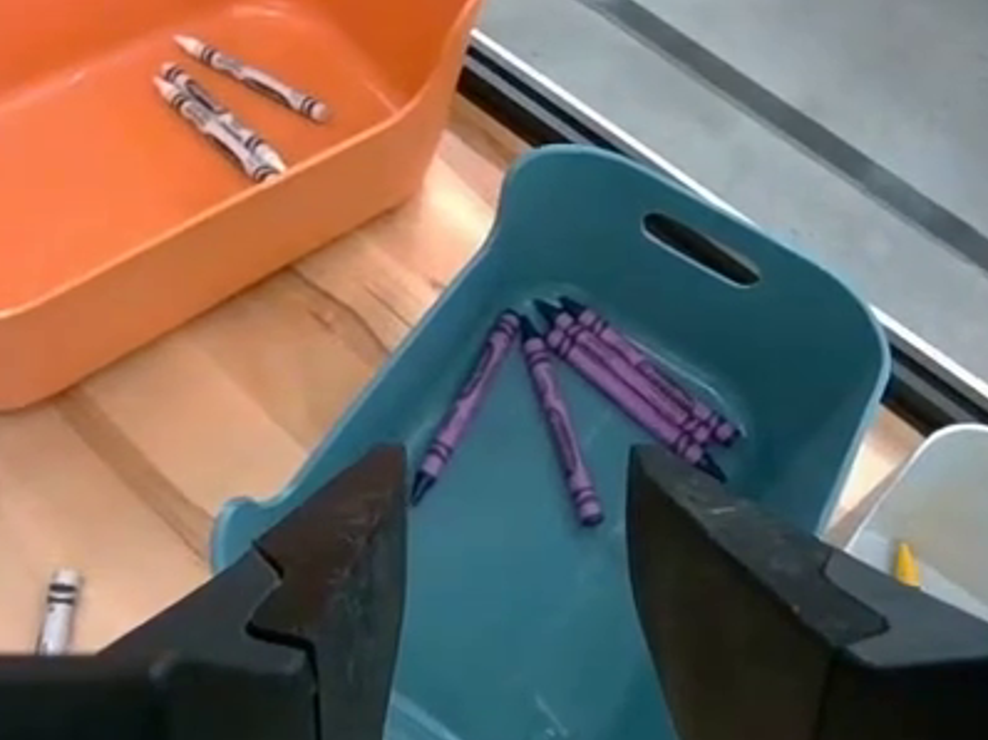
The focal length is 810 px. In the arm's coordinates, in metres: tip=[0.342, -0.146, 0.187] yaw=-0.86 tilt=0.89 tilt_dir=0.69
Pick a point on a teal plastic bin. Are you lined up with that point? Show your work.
Teal plastic bin: at (529, 721)
Where the gripper would land if it went straight down: (474, 692)
Error right in the image: about 0.018 m
Error up in the image: about -0.009 m
Image right, in the arm's axes = (cos(yaw), sin(yaw)) = (cos(-0.86), sin(-0.86)) = (0.652, -0.758)
Image up, in the arm's axes = (-sin(yaw), cos(yaw)) = (0.758, 0.652)
Move = error right * image right + error up * image up = 0.018 * (0.652, -0.758) + (-0.009) * (0.758, 0.652) = (0.005, -0.020) m
Target = tip + move = (0.342, -0.146) + (0.005, -0.020) = (0.347, -0.166) m
Length of the move = sqrt(0.005^2 + (-0.020)^2) = 0.021 m
Lined up (within 0.02 m)? 0.021 >= 0.02, so no
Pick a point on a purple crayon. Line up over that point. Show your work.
Purple crayon: at (502, 333)
Where the gripper would land if it went straight down: (474, 692)
Error right in the image: about 0.013 m
Error up in the image: about 0.136 m
Image right, in the arm's axes = (cos(yaw), sin(yaw)) = (cos(-0.86), sin(-0.86)) = (0.652, -0.758)
Image up, in the arm's axes = (-sin(yaw), cos(yaw)) = (0.758, 0.652)
Move = error right * image right + error up * image up = 0.013 * (0.652, -0.758) + 0.136 * (0.758, 0.652) = (0.112, 0.079) m
Target = tip + move = (0.342, -0.146) + (0.112, 0.079) = (0.454, -0.067) m
Length of the move = sqrt(0.112^2 + 0.079^2) = 0.137 m
Lined up to begin with (within 0.02 m)? 0.137 >= 0.02, so no
